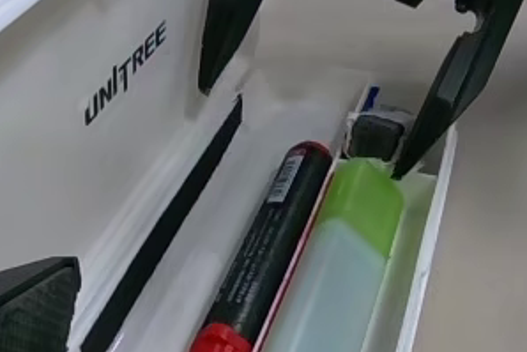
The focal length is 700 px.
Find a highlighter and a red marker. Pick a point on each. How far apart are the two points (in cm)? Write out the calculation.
Highlighter: at (328, 328), depth ≈ 19.3 cm
Red marker: at (253, 292), depth ≈ 20.1 cm
Difference in the image plane ≈ 2.3 cm
Depth difference = 20.1 - 19.3 = 0.8 cm
Distance = √(difference in the image plane² + depth difference²) = √(2.3² + 0.8²) = 2.4 cm
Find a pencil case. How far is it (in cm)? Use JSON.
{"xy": [23, 115], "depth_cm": 15.7}
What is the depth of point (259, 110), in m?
0.288
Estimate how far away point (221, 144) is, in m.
0.268
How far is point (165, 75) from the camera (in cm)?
22.9
